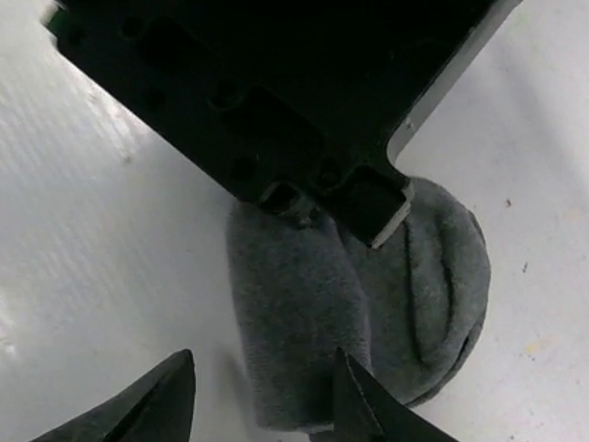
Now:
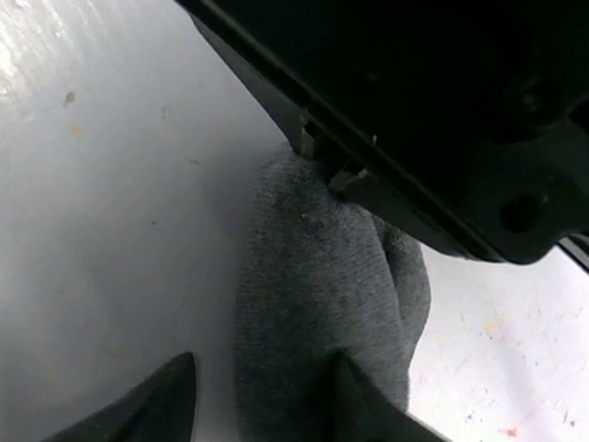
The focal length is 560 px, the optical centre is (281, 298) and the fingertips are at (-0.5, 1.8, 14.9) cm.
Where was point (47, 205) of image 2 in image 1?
[108, 237]
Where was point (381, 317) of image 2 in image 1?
[356, 311]
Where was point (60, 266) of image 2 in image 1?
[116, 283]
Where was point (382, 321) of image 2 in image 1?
[358, 314]
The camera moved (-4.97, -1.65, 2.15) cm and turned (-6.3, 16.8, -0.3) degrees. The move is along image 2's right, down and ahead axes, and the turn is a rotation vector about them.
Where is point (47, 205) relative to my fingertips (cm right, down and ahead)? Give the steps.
In image 1: (108, 237)
Lens distortion: small
With the camera's turn undone = (108, 237) rotated by (6.3, -16.8, 0.3) degrees = (-102, 157)
Parallax in x = -102 − 47 = -149 px
Pixels from centre = -102 − 281 = -383 px
Depth = (focal length × move right − pixels from centre × move ahead) / parallax = (560 × (-4.97) − (-383) × 2.15) / (-149) = (-2783.2 − (-823.45)) / (-149) = -1959.75 / (-149) = 13.2 cm
Right of the camera = (x − centre x) × depth / focal length = (47 − 281) × 13.2 / 560 = -5.5 cm
Down from the camera = (y − centre y) × depth / focal length = (205 − 298) × 13.2 / 560 = -2.2 cm
From the fingertips = (right, down, depth) − fingertips = (-5.5, -2.2, 13.2) − (-0.5, 1.8, 14.9) = (-5.0, -4.0, -1.7) cm
Between the fingers? no
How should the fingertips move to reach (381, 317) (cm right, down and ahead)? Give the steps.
In image 1: (356, 311)
Lens distortion: small
With the camera's turn undone = (356, 311) rotated by (6.3, -16.8, 0.3) degrees = (190, 249)
Parallax in x = 190 − 381 = -191 px
Pixels from centre = 190 − 281 = -91 px
Depth = (focal length × move right − pixels from centre × move ahead) / parallax = (560 × (-4.97) − (-91) × 2.15) / (-191) = (-2783.2 − (-195.65)) / (-191) = -2587.55 / (-191) = 13.5 cm
Right of the camera = (x − centre x) × depth / focal length = (381 − 281) × 13.5 / 560 = 2.4 cm
Down from the camera = (y − centre y) × depth / focal length = (317 − 298) × 13.5 / 560 = 0.5 cm
From the fingertips = (right, down, depth) − fingertips = (2.4, 0.5, 13.5) − (-0.5, 1.8, 14.9) = (2.9, -1.3, -1.4) cm
Between the fingers? no
